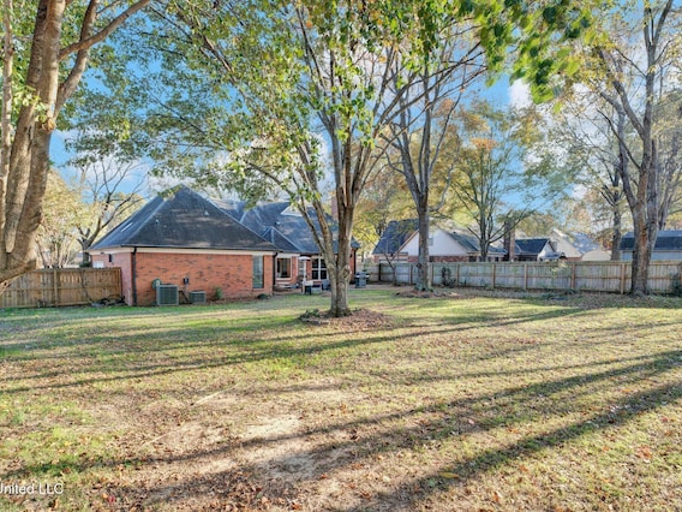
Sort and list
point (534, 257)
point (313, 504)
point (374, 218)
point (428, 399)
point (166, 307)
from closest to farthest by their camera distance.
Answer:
point (313, 504), point (428, 399), point (166, 307), point (374, 218), point (534, 257)

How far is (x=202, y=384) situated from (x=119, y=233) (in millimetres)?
14590

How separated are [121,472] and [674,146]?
26.2m

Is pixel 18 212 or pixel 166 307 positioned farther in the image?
pixel 166 307

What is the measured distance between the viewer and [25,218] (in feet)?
10.5

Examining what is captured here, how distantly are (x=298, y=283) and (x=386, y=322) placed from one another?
47.1 ft

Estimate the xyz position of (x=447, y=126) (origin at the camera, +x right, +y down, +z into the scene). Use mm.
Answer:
(5131, -6241, 17718)

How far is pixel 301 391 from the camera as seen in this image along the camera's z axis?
494 centimetres

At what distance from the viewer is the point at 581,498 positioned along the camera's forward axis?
272cm

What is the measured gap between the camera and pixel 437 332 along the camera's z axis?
8.77 m

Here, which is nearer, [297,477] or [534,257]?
[297,477]

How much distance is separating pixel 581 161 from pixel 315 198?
2131cm

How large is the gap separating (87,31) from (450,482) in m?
5.87

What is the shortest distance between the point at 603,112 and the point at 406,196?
12.2 metres

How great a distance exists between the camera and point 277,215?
86.3ft

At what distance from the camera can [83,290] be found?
15.1 meters

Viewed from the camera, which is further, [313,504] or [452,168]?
[452,168]

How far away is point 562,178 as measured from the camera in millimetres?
22926

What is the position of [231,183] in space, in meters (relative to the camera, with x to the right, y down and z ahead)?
(-3.57, -2.36, 11.92)

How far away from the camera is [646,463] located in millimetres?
3176

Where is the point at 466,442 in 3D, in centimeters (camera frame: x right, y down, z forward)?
(120, 179, 351)

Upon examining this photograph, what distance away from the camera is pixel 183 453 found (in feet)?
11.0

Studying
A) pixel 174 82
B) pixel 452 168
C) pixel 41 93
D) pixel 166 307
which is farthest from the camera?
pixel 452 168
